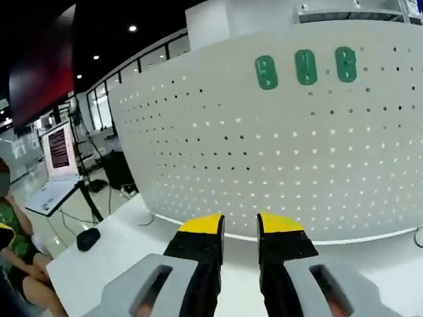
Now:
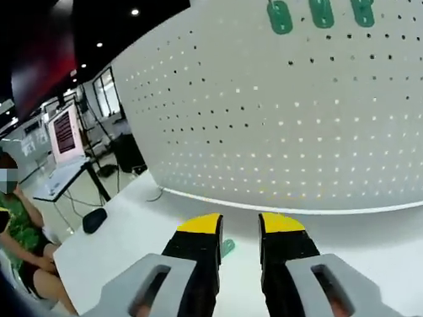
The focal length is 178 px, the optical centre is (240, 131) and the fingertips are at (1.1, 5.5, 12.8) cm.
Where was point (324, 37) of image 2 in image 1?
[307, 94]
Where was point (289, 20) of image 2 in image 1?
[275, 76]
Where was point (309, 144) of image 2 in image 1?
[289, 187]
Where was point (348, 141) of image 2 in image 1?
[325, 184]
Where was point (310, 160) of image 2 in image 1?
[289, 200]
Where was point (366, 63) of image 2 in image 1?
[346, 117]
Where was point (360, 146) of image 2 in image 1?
[336, 188]
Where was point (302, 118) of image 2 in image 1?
[283, 164]
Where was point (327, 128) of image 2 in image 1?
[305, 174]
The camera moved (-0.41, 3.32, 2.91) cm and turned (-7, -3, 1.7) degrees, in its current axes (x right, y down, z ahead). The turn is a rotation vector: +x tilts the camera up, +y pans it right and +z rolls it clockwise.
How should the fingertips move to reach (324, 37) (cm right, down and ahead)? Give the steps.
In image 1: (307, 94)
Lens distortion: too large to triangulate
Depth by eye ≈ 16.7 cm
Right of the camera ≈ 9.6 cm
Down from the camera ≈ -10.7 cm
Offset = (right, down, depth) − fingertips = (9.6, -10.7, 16.7) − (1.1, 5.5, 12.8) = (8.5, -16.2, 3.9) cm
Between the fingers? no
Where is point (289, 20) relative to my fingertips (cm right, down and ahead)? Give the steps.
In image 1: (275, 76)
Lens distortion: too large to triangulate
Depth by eye ≈ 17.4 cm
Right of the camera ≈ 5.7 cm
Down from the camera ≈ -12.9 cm
Offset = (right, down, depth) − fingertips = (5.7, -12.9, 17.4) − (1.1, 5.5, 12.8) = (4.6, -18.4, 4.6) cm
Between the fingers? no
